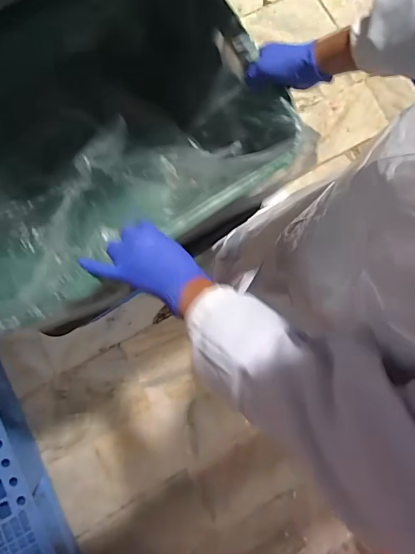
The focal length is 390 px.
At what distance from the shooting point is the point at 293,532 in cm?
123.1

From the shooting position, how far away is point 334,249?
0.348 meters

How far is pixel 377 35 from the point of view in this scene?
0.411m

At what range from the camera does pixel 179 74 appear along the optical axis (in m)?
0.647

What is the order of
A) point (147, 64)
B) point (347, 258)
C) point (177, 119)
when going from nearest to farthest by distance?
point (347, 258) → point (147, 64) → point (177, 119)

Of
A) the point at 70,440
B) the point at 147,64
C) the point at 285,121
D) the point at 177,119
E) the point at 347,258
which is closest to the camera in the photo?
the point at 347,258

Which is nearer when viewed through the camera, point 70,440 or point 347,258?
point 347,258

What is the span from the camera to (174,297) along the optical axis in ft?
1.523

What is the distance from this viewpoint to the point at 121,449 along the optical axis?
1154mm

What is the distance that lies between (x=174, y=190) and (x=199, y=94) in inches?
7.22

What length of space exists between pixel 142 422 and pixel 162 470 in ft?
0.450

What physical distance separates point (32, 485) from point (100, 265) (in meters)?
0.834

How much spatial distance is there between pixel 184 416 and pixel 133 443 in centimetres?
16.3

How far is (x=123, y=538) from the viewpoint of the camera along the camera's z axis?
3.794 ft

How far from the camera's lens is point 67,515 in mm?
1116

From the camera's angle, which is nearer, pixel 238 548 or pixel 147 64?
pixel 147 64

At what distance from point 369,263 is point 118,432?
1.049 metres

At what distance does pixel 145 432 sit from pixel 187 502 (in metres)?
0.229

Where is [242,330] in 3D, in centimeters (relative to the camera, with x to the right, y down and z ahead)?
(3.0, 4.6, 38.2)

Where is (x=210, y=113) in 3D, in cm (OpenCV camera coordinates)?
(0.3, -27.7, 62.3)

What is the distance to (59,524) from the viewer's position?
3.555 feet

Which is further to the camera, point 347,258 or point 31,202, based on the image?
point 31,202

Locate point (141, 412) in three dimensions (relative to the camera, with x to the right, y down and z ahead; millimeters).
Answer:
(-199, 378, 1187)
